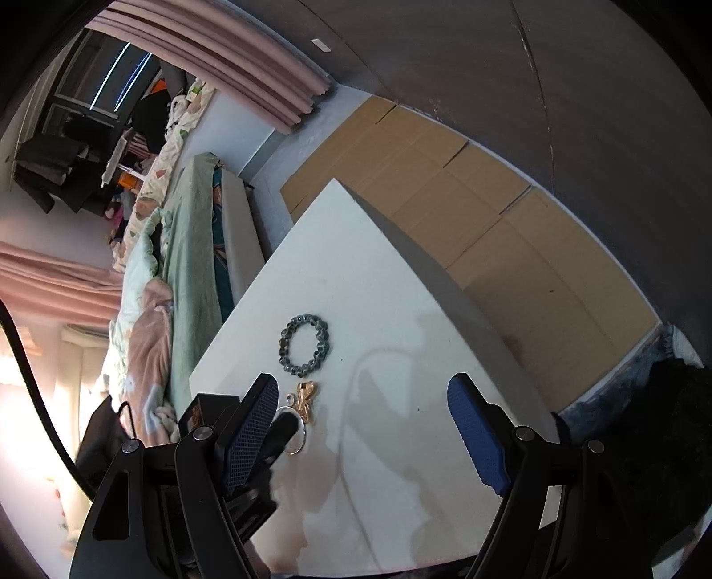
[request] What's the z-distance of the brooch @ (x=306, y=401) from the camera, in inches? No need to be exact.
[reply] 9 in
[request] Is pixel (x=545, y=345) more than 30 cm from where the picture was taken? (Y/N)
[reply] Y
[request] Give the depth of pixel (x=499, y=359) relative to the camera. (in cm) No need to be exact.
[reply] 21 cm
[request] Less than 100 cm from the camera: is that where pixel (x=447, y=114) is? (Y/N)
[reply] Y
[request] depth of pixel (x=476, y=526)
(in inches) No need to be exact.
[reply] 5 in
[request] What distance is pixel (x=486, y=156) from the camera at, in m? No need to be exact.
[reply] 0.63 m
